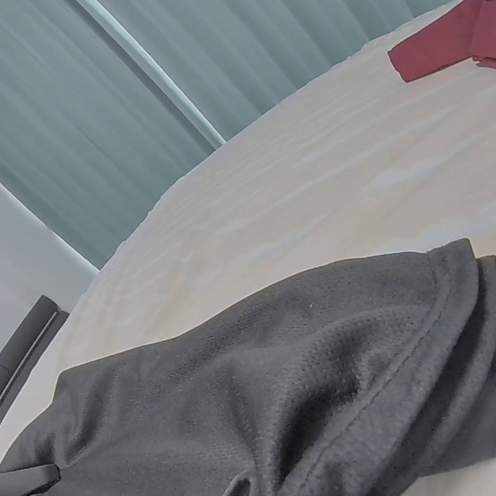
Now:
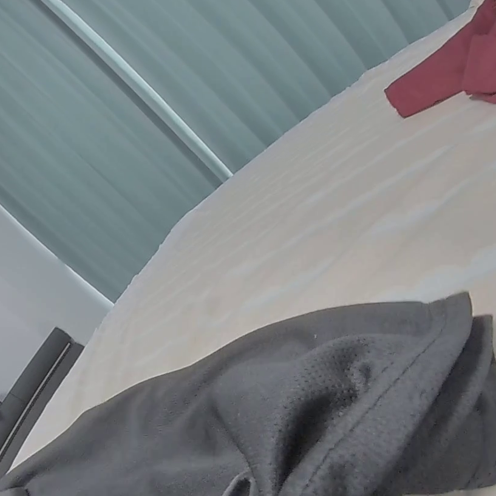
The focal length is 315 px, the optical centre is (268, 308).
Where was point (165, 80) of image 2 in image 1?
[161, 43]
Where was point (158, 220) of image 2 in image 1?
[149, 188]
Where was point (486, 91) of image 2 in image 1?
[495, 56]
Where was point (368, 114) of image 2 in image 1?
[370, 79]
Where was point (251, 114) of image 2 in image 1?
[249, 81]
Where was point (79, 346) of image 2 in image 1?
[64, 314]
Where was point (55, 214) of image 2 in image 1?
[44, 180]
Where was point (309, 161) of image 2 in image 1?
[307, 125]
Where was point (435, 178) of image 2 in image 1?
[440, 136]
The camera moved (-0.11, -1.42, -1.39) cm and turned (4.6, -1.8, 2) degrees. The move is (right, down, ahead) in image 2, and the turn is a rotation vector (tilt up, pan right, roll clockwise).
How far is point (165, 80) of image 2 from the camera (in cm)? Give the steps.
Same point in image 1: (161, 43)
Lens distortion: too large to triangulate
Estimated depth ≈ 126.7 cm
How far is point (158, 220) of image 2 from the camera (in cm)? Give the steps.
Same point in image 1: (149, 188)
Lens distortion: too large to triangulate
Estimated depth ≈ 184.6 cm
